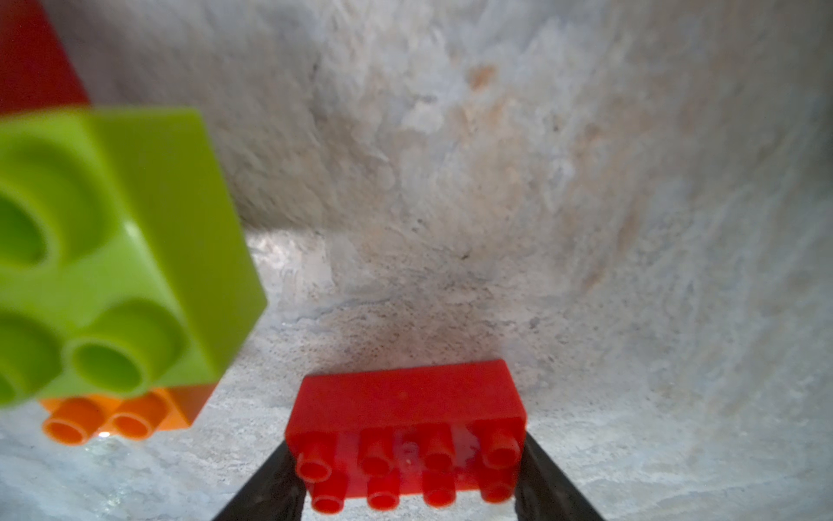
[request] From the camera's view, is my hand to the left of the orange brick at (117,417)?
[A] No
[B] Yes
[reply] A
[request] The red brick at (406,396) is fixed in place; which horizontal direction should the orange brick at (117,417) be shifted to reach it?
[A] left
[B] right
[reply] B
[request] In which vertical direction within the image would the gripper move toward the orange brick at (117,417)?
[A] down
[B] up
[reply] B
